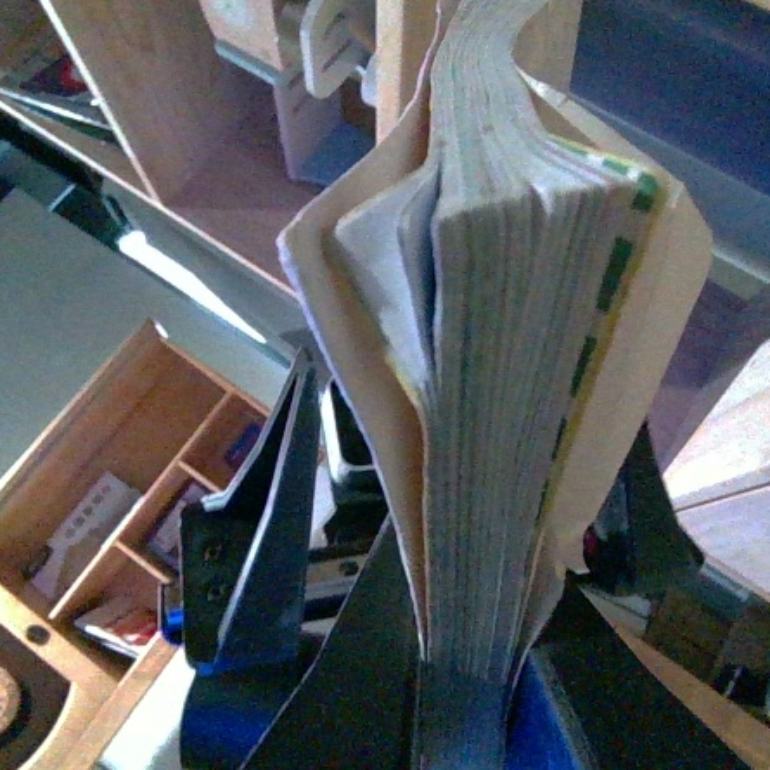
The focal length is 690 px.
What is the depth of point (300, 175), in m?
0.802
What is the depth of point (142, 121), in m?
0.709
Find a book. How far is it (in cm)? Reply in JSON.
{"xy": [499, 275], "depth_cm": 6.1}
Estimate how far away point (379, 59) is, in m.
0.371
